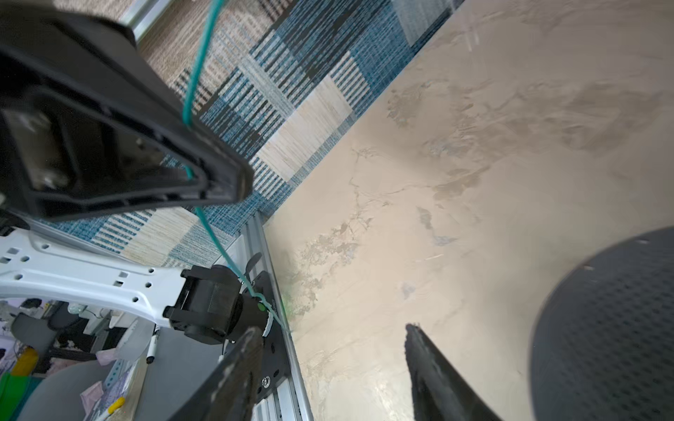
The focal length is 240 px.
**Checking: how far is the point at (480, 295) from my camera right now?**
~236 millimeters

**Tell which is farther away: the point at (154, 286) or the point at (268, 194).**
the point at (268, 194)

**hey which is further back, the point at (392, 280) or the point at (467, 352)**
the point at (392, 280)

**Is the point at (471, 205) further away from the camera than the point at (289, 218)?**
no

